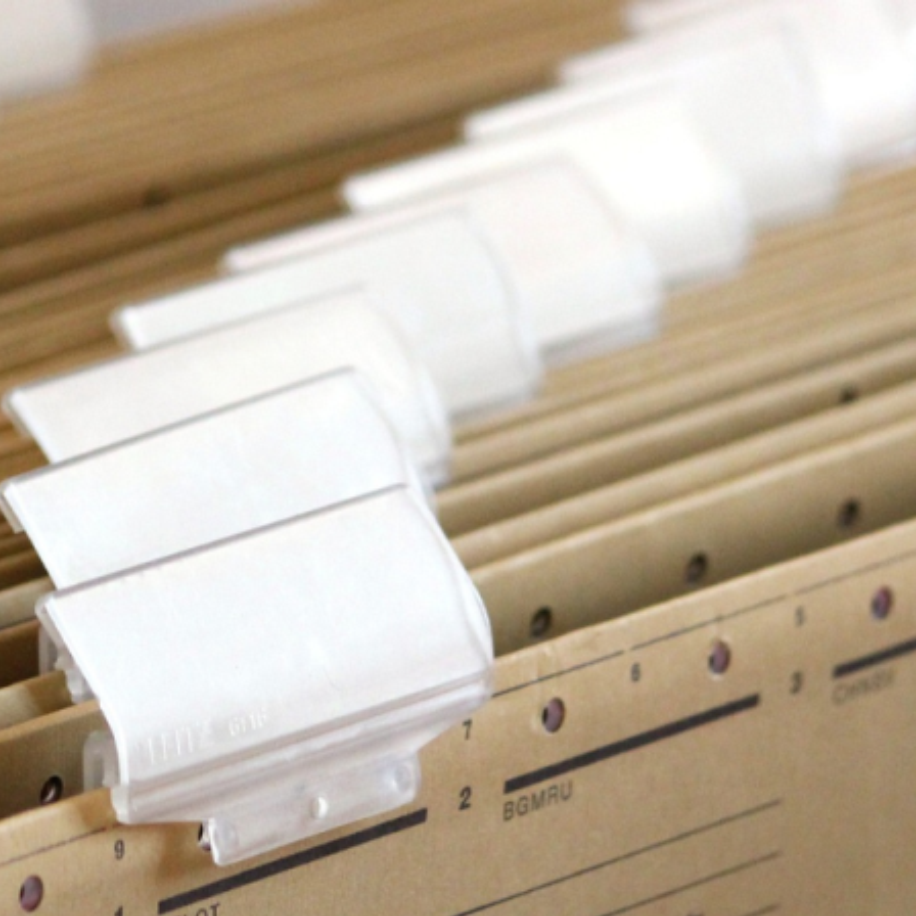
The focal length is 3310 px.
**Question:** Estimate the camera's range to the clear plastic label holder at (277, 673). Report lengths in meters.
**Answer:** 0.420 m

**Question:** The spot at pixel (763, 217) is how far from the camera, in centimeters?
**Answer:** 61.3 cm

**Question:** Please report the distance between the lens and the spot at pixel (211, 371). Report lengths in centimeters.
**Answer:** 49.0 cm

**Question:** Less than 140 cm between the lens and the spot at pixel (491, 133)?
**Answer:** Yes

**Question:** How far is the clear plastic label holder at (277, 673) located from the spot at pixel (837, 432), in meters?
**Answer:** 0.131 m

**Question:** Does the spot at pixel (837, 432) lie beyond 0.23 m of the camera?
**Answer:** Yes

